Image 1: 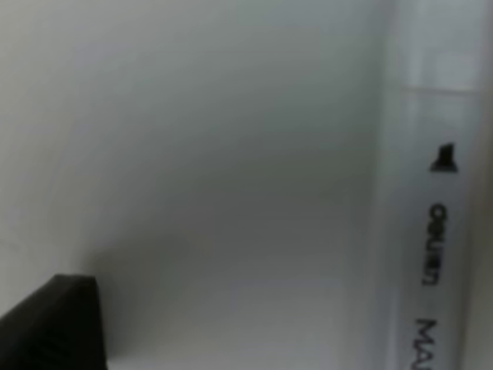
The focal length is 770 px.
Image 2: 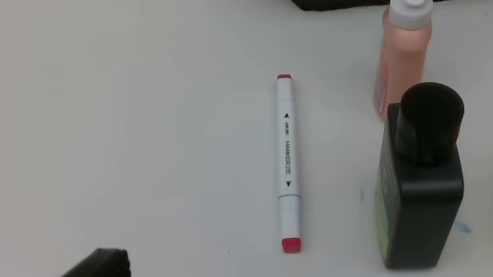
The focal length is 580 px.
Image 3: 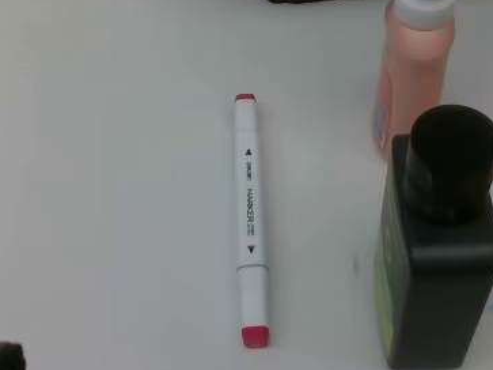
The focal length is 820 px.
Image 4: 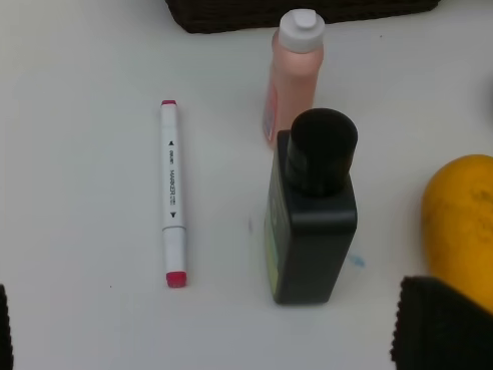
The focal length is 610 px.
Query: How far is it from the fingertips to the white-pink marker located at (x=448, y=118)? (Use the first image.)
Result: 0.037 m
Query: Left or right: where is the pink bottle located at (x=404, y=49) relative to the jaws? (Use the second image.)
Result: right
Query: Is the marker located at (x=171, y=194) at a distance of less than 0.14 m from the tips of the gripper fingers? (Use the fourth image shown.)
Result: no
